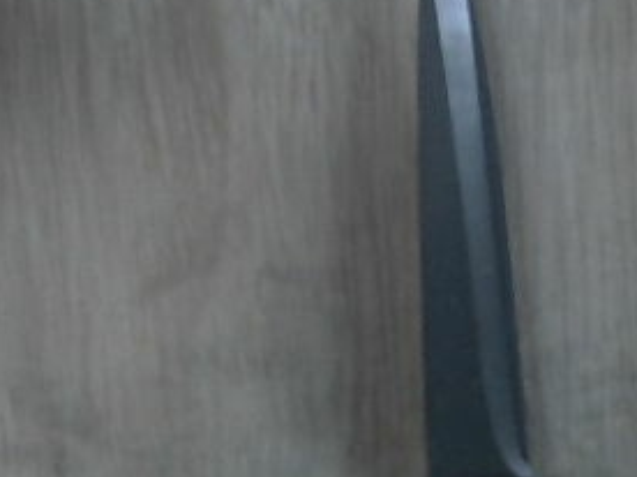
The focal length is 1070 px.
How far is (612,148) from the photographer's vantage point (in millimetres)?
149

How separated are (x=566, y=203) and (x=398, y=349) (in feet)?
0.102

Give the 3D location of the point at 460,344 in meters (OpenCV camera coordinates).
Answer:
(0.019, 0.014, 0.139)

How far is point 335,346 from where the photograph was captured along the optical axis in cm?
15.0

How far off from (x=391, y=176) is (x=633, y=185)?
3.4cm

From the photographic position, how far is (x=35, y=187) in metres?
0.147

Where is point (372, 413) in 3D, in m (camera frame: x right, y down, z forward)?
(0.008, 0.025, 0.151)

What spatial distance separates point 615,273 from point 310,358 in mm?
45

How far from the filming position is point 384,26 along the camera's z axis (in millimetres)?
146

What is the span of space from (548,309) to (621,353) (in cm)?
1.3

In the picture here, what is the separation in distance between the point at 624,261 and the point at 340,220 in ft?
0.134

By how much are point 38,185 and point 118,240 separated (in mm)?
13

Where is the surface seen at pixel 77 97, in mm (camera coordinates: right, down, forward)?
(-32, -18, 146)

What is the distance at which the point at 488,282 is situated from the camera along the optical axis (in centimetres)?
13.8

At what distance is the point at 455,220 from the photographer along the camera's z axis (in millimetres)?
139

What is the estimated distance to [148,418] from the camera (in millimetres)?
150

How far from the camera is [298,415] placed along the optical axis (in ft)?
0.493

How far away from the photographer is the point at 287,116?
0.147m
